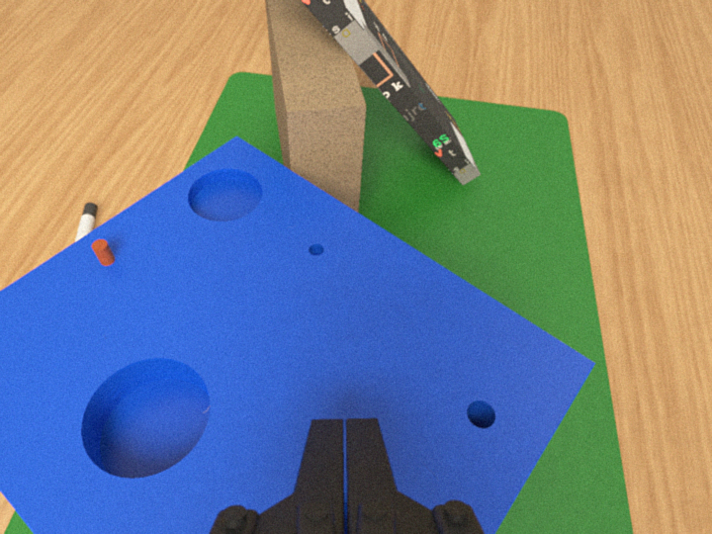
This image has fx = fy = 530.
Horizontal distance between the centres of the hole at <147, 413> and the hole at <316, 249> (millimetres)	88 mm
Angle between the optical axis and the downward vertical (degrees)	37°
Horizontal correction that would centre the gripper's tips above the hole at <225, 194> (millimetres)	132 mm
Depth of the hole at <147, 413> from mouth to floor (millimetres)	17 mm
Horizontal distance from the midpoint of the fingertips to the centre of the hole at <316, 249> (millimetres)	92 mm
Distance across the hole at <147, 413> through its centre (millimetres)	41 mm
